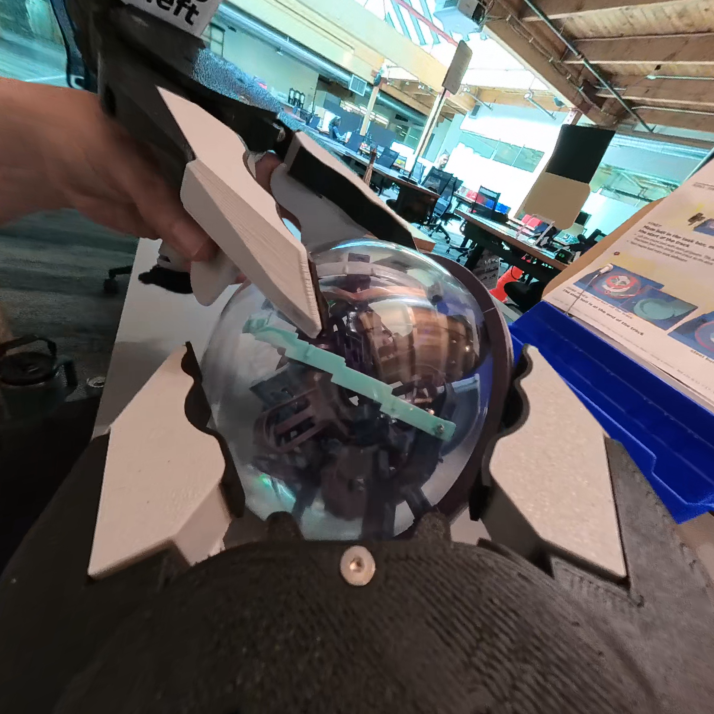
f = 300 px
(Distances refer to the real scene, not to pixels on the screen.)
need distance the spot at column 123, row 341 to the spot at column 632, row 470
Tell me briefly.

Just about 12.0 in.

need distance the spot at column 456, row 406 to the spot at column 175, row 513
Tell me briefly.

Just about 3.5 in.

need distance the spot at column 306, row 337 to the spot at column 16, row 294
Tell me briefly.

Just about 67.3 in.

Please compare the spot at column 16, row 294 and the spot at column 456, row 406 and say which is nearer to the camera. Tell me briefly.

The spot at column 456, row 406, it seems.

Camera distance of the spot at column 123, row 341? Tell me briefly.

Maybe 9.4 in.

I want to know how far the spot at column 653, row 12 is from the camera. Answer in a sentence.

The spot at column 653, row 12 sits about 147.8 in away.

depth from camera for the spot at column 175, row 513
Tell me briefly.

2.4 in or so.

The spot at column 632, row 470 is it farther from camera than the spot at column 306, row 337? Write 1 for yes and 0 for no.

0

